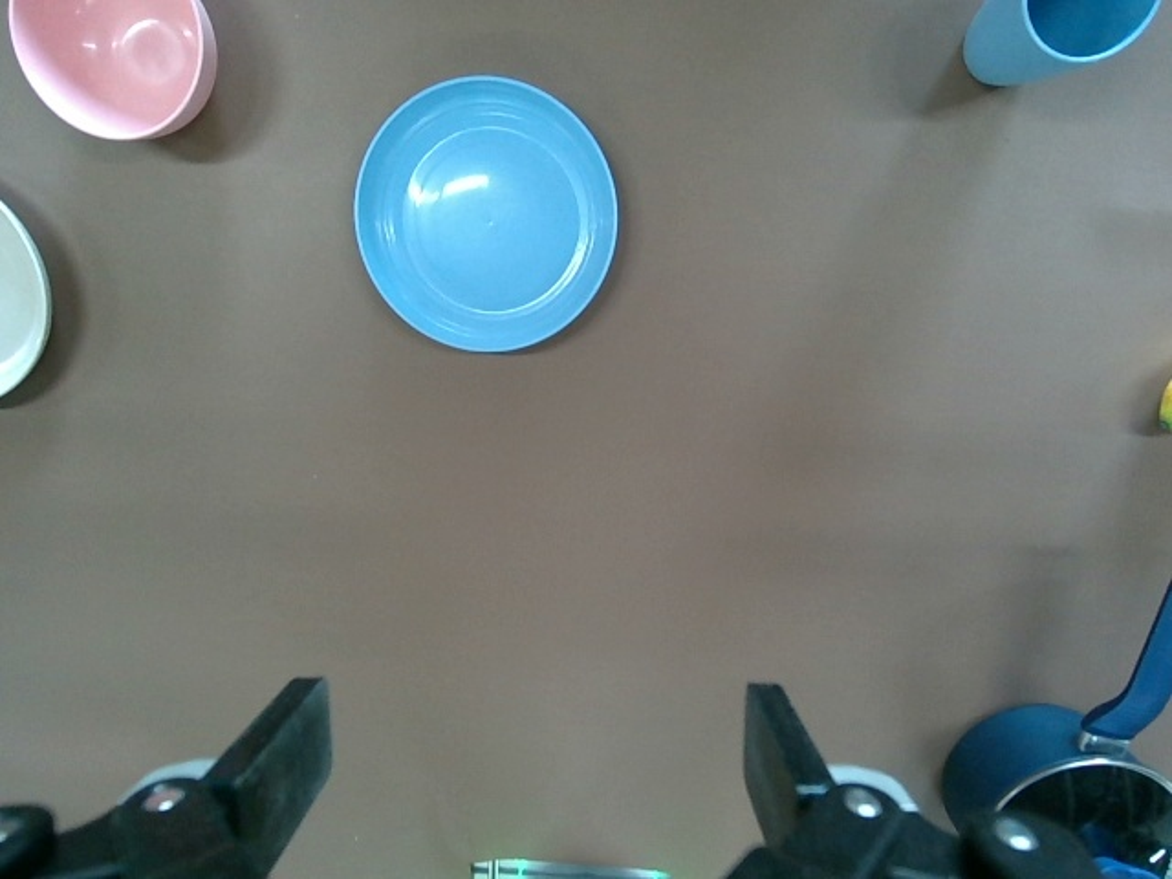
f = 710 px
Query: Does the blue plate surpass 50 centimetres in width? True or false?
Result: False.
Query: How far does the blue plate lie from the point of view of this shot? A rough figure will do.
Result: 55 centimetres.
